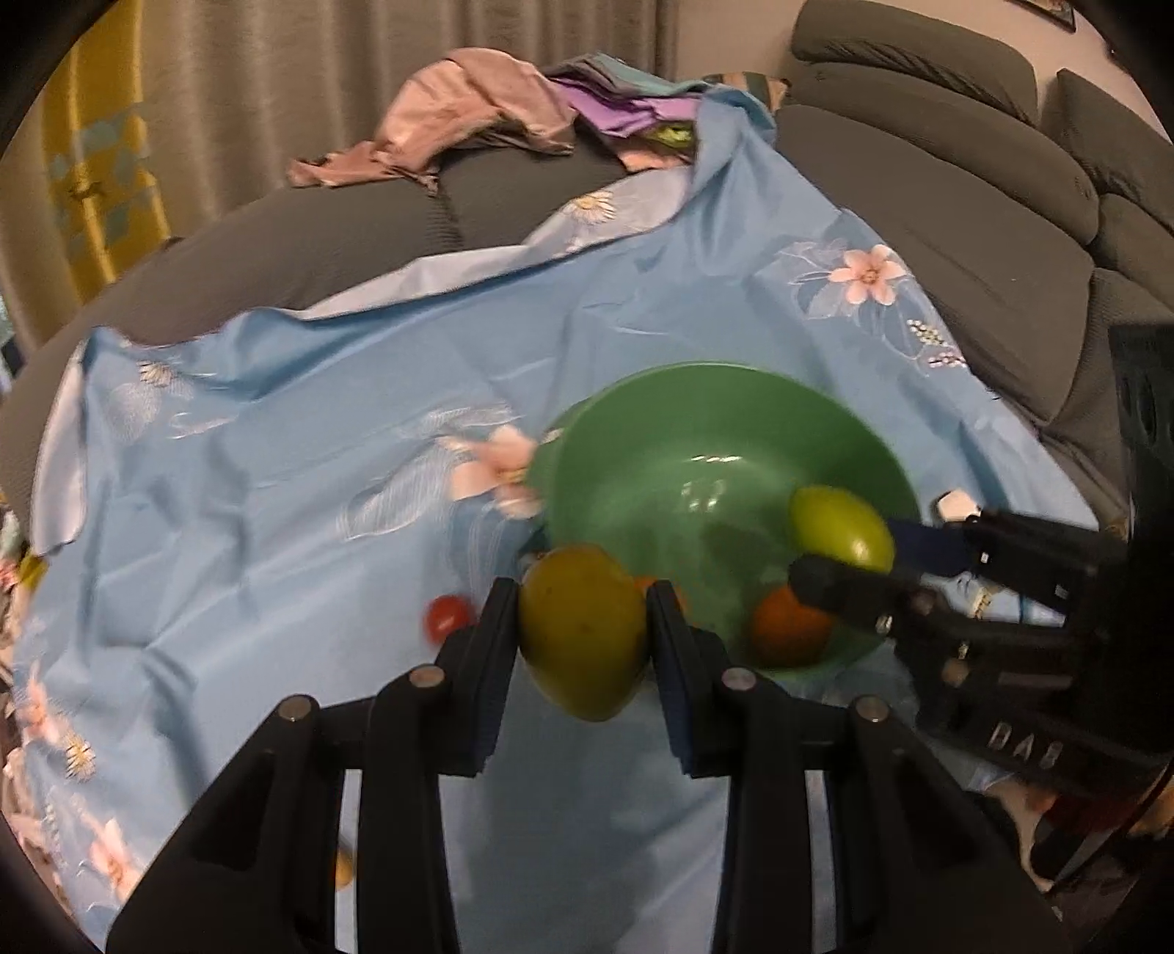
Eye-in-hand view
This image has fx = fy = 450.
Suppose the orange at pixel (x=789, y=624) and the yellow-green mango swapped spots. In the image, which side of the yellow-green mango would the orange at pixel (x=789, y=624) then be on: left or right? left
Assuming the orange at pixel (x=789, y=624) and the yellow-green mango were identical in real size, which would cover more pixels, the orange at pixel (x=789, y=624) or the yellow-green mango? the yellow-green mango
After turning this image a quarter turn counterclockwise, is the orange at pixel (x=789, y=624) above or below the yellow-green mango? above
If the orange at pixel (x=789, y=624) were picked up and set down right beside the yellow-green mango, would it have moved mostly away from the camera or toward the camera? toward the camera
